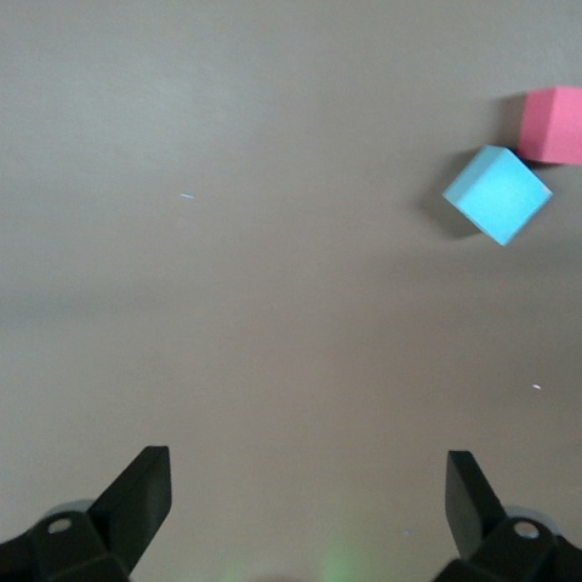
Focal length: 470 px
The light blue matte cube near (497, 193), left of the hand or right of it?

right

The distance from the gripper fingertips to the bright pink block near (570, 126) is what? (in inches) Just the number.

14.3

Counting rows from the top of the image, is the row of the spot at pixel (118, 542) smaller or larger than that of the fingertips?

larger

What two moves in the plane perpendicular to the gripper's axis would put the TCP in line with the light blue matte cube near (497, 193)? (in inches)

5.8 to the right / 5.1 up

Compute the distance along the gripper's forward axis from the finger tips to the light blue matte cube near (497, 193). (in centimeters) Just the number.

25.4

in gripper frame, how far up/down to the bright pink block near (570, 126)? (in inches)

7.2 up

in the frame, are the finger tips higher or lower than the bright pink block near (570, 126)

lower

